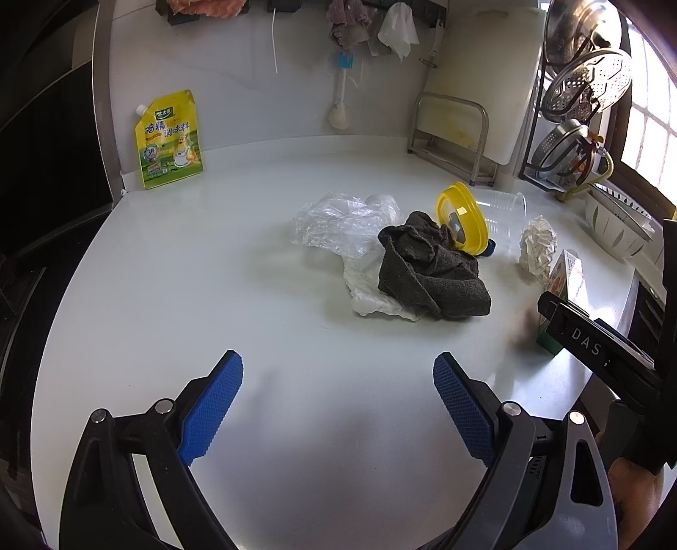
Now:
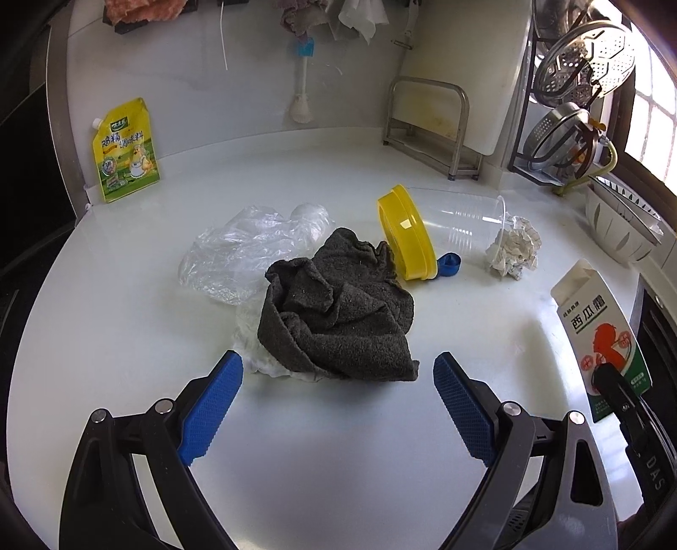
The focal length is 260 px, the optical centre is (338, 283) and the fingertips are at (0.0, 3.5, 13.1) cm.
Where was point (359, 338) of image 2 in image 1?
[454, 280]
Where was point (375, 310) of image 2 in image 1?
[456, 265]
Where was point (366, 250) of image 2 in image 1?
[437, 228]
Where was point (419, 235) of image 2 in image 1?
[477, 217]
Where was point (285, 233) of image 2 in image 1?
[375, 212]
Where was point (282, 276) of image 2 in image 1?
[391, 237]
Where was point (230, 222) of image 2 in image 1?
[322, 201]
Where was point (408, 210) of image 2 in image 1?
[468, 199]
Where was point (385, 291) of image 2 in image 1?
[458, 255]
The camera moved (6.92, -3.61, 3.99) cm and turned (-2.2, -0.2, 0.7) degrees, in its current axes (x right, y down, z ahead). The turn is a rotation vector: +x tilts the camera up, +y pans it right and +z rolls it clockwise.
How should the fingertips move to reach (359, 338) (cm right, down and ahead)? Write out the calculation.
Same point in image 1: (454, 280)
Lens distortion: too large to triangulate
Estimated depth ≈ 12.3 cm
Right of the camera = (x - centre x) × depth / focal length = (359 - 338) × 12.3 / 260 = 1.0 cm
Down from the camera = (y - centre y) × depth / focal length = (338 - 283) × 12.3 / 260 = 2.6 cm
Offset = (right, down, depth) - fingertips = (1.0, 2.6, 12.3) - (0.0, 3.5, 13.1) = (1.0, -0.9, -0.8) cm
Is that point where the fingertips would close? yes
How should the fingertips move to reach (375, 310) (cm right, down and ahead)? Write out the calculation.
Same point in image 1: (456, 265)
Lens distortion: too large to triangulate
Estimated depth ≈ 13.8 cm
Right of the camera = (x - centre x) × depth / focal length = (375 - 338) × 13.8 / 260 = 2.0 cm
Down from the camera = (y - centre y) × depth / focal length = (310 - 283) × 13.8 / 260 = 1.4 cm
Offset = (right, down, depth) - fingertips = (2.0, 1.4, 13.8) - (0.0, 3.5, 13.1) = (2.0, -2.1, 0.7) cm
Is that point where the fingertips would close? maybe
